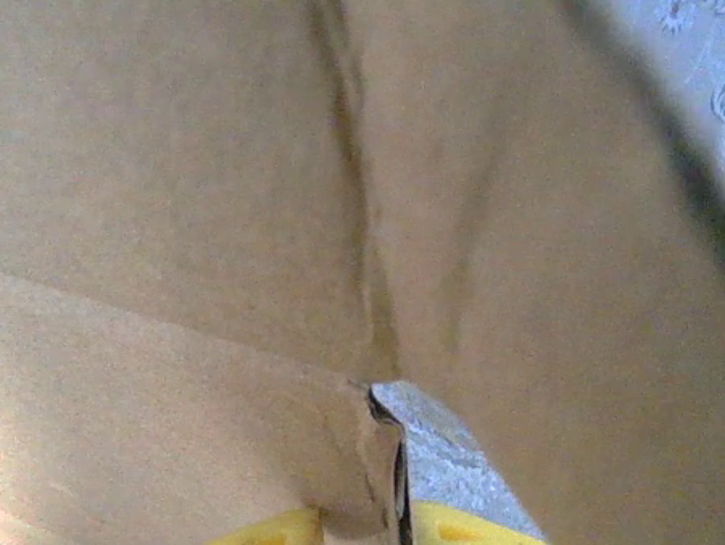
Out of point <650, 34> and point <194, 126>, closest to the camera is point <194, 126>.
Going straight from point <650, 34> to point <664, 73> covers 2 centimeters.
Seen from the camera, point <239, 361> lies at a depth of 9 centimeters.
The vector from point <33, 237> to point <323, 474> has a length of 6 centimeters.
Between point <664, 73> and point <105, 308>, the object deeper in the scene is point <664, 73>.
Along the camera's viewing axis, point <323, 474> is 10 centimeters out.
